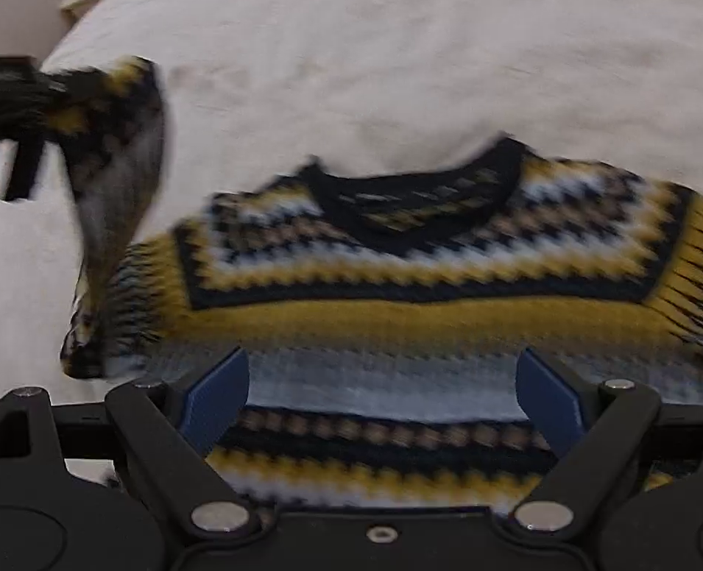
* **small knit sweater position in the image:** x=423, y=292
